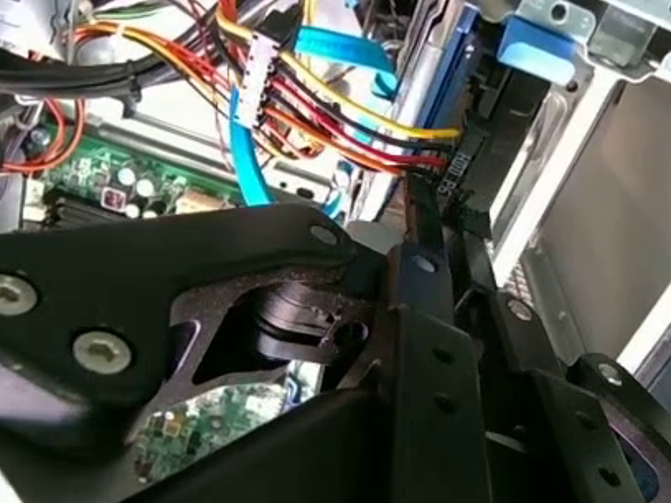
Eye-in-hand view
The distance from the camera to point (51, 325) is 0.07 m.
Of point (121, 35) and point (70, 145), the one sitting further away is point (70, 145).
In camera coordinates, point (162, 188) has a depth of 0.33 m.
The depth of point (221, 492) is 0.07 m.
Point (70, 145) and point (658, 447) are 0.28 m apart.
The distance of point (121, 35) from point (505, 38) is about 0.16 m.
